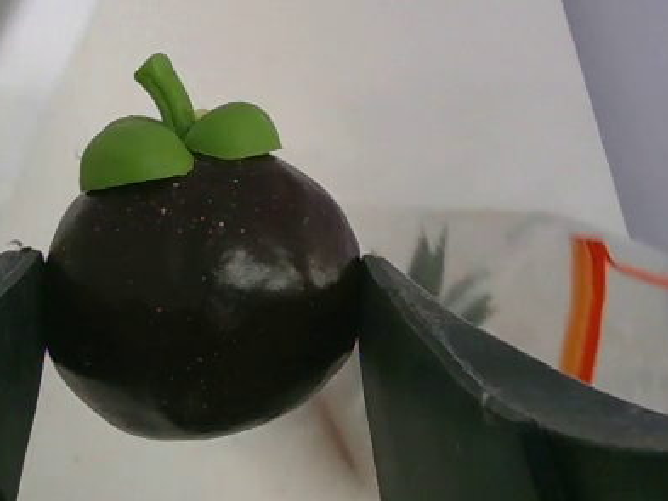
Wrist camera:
longest dimension the green leaf located at (136, 151)
(Unit: m) Number only.
0.019
how far away is the green leaf located at (136, 151) from the camera in this shot
(Unit: m) Number only.
0.131
